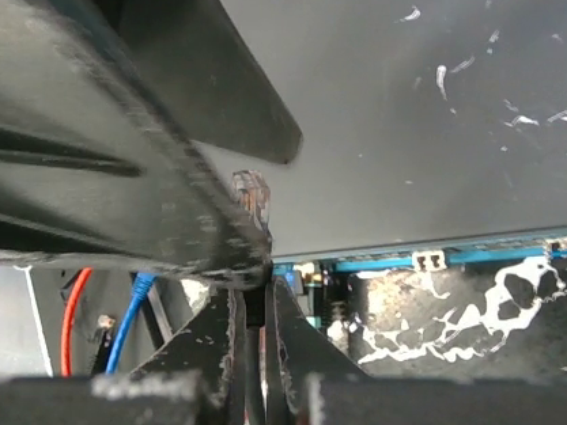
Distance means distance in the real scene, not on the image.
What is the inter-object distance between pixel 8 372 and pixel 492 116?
0.470m

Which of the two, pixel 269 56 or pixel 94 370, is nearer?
pixel 269 56

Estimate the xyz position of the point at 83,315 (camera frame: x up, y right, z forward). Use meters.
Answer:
(-0.084, -0.162, 0.425)

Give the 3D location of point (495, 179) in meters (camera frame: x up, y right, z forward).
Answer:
(0.013, 0.084, 0.213)

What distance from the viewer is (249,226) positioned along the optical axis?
0.110 m

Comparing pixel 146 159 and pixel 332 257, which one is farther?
pixel 332 257

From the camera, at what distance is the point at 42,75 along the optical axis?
90 millimetres

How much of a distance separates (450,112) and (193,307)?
0.213 m

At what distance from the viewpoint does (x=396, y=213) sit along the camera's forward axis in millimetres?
236

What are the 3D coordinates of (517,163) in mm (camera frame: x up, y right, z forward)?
(19, 91, 209)

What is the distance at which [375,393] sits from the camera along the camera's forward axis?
40 millimetres

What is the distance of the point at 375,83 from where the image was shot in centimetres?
25.3

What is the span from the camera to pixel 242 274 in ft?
0.376

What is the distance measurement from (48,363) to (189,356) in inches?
16.50

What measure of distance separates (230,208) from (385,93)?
0.164m

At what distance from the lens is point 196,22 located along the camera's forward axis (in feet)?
0.521

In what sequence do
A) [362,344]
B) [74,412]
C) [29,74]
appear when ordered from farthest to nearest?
[362,344] → [29,74] → [74,412]

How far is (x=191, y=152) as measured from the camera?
0.100 meters

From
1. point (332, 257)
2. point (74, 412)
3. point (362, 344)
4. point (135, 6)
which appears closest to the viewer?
point (74, 412)

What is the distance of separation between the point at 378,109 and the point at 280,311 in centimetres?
16.2

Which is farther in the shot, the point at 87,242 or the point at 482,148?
the point at 482,148

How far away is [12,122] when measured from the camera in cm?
9.5

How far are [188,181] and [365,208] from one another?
0.511 feet
